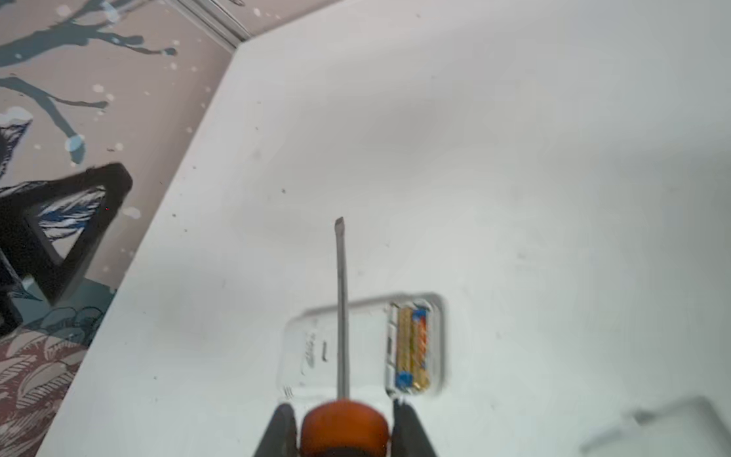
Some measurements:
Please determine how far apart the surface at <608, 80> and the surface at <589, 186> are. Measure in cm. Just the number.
6.8
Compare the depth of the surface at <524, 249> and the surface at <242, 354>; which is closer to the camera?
surface at <524, 249>
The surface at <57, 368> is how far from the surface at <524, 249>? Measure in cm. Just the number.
71.2
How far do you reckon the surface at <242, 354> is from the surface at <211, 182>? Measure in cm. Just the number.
26.6
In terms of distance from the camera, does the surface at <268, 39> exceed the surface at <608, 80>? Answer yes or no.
Yes.
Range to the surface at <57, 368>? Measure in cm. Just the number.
67.0
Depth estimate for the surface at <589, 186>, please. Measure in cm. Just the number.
25.3
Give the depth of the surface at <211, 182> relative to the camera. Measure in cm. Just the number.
58.6
